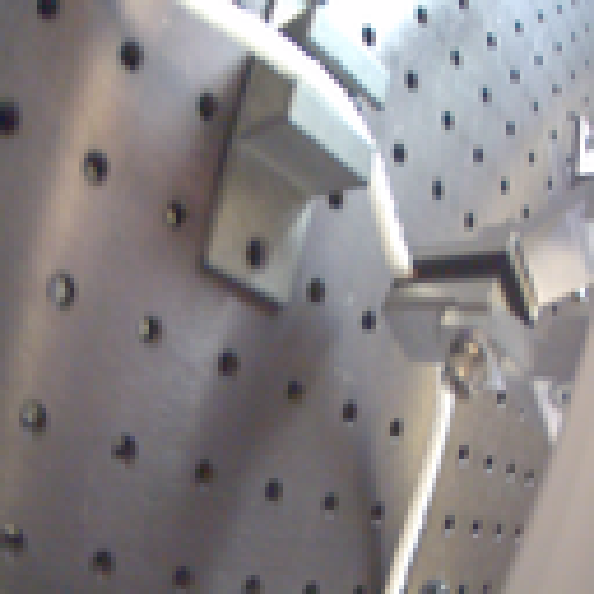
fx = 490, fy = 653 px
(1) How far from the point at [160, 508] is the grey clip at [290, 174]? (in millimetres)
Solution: 80 mm
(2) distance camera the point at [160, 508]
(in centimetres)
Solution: 12.5 cm
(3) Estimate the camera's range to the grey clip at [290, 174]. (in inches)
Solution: 5.6 in
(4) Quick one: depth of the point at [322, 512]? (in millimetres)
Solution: 160 mm
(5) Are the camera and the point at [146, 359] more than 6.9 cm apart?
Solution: Yes
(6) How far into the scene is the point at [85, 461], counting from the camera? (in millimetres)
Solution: 113 mm
